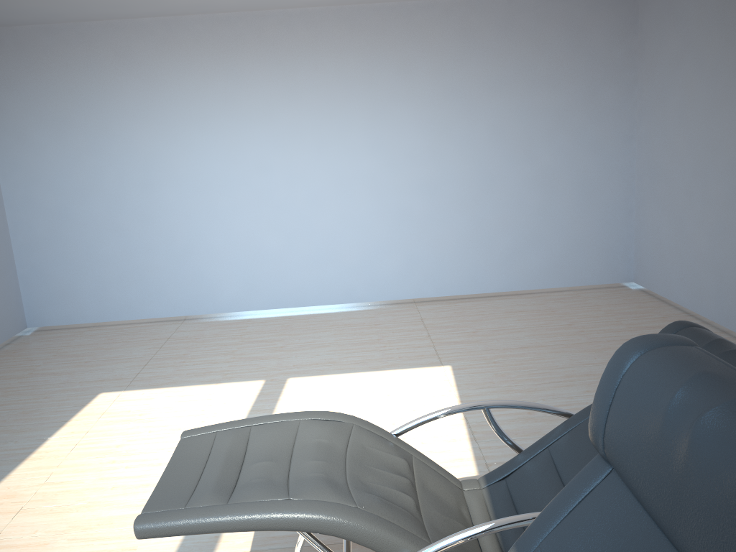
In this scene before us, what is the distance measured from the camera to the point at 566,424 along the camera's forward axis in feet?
8.01

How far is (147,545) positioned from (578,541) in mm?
2182

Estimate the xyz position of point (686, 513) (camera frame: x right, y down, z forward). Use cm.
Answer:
(54, 40, 108)

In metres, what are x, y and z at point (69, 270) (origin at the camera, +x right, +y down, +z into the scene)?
(-3.01, -0.05, 6.42)

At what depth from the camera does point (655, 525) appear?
1.21 meters

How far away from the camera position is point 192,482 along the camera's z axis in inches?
79.8

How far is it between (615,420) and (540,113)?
544 centimetres

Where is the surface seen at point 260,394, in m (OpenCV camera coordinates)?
(-0.76, 0.83, 4.48)

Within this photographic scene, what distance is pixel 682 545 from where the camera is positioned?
1099 millimetres

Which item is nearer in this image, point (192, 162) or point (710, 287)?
point (710, 287)

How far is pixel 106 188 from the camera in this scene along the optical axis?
6269 mm

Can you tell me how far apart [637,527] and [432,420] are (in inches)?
50.7

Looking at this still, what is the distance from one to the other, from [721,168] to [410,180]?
2719 mm

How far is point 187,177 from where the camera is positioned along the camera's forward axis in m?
6.28

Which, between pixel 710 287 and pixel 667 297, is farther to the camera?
pixel 667 297

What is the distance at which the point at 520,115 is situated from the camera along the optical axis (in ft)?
20.6

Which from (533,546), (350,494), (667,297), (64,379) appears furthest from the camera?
(667,297)

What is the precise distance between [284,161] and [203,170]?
796mm

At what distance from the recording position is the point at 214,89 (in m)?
6.11

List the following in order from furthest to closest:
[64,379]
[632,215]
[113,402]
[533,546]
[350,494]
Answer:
[632,215], [64,379], [113,402], [350,494], [533,546]

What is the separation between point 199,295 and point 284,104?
6.90ft

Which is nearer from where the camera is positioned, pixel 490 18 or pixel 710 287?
pixel 710 287

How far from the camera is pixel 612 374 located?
1.37 metres
